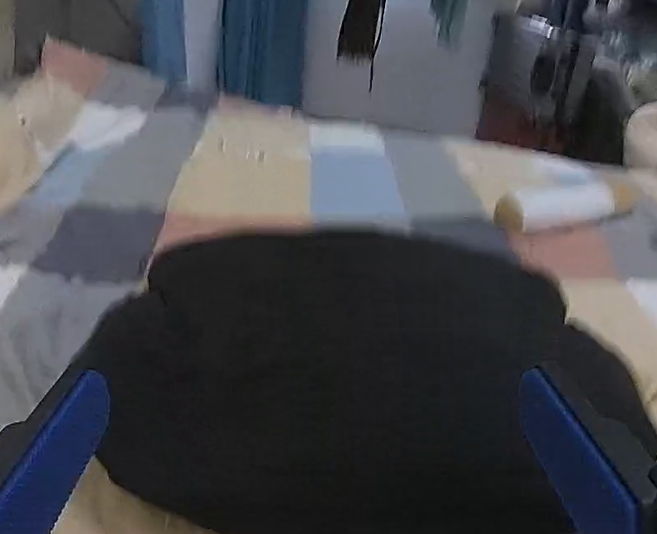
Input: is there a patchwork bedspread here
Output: yes
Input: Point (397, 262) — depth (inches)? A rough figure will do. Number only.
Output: 21
